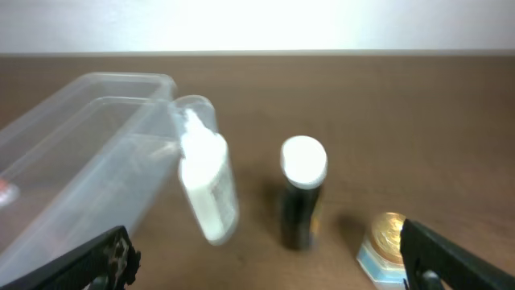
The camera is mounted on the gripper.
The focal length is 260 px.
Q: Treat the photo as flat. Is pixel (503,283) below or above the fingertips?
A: below
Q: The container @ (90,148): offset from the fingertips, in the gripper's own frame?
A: 22.4 cm to the left; 8.0 cm down; 24.3 cm forward
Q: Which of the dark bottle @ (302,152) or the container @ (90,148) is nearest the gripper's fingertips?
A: the dark bottle
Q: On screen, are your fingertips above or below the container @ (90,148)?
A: below
